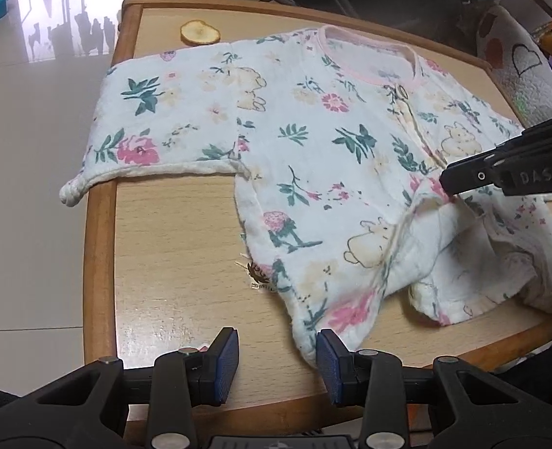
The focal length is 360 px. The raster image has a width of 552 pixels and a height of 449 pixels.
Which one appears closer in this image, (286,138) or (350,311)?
(350,311)

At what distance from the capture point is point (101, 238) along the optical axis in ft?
0.605

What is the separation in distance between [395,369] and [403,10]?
0.839m

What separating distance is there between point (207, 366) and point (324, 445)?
5.7 centimetres

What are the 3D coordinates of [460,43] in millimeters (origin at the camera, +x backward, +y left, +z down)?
(-1078, -657, -665)

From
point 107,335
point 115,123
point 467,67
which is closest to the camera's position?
point 107,335

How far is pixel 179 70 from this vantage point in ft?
0.843

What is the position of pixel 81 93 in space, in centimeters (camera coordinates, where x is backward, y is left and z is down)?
(-83.8, 52.1, -36.0)

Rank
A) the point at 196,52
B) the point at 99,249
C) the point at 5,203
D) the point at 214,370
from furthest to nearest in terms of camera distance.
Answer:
the point at 5,203 > the point at 196,52 > the point at 99,249 > the point at 214,370

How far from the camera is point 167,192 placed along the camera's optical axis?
0.211 m

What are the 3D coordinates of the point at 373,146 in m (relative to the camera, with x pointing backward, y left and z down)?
(-0.262, -0.072, -0.059)

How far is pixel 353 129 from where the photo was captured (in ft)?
0.866

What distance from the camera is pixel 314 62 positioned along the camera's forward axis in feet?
1.015

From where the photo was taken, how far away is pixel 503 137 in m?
0.347

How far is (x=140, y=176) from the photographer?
207mm

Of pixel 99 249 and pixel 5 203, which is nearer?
pixel 99 249

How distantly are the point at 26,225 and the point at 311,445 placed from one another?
30.79 inches

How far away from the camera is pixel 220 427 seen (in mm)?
151

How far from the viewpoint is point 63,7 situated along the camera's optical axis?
1.043 metres

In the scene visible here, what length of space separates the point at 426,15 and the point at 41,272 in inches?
39.07

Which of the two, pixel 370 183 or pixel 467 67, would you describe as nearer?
pixel 370 183

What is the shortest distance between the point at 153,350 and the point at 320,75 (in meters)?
0.253

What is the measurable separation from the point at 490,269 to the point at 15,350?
0.720m
